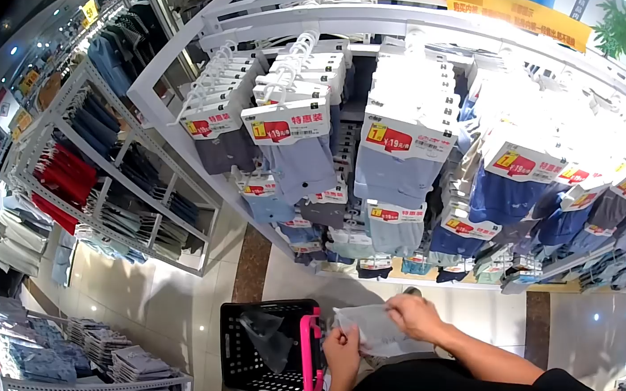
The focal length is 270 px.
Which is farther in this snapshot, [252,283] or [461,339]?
[252,283]

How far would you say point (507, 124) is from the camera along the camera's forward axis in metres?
0.300

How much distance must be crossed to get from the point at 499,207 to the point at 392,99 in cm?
23.3

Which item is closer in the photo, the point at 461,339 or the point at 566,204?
the point at 566,204

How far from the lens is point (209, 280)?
1790 mm

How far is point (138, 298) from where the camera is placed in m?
1.935

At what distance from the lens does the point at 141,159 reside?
1.284 metres

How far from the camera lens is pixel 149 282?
195.2 cm

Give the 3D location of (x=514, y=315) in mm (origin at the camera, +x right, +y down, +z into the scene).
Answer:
(1281, 754, 1272)

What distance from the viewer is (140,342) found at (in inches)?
64.30

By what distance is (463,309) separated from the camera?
4.437 feet

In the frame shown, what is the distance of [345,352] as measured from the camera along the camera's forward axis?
1.467 ft

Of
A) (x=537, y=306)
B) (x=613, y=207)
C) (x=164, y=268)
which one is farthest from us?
(x=164, y=268)

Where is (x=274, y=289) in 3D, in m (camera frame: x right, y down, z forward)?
(-0.267, 0.592, 1.684)

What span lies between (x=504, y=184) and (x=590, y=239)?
574 mm

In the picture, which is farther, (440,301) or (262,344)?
(440,301)

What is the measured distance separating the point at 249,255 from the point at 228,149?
1402mm

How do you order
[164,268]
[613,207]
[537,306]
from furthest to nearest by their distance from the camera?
1. [164,268]
2. [537,306]
3. [613,207]

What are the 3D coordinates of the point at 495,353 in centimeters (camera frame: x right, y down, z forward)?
(30.2, 26.5, 32.8)

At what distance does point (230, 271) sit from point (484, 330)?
172.7 cm

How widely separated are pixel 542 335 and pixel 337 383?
5.670 ft

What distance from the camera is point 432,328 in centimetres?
40.3

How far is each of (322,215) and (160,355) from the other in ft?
6.134
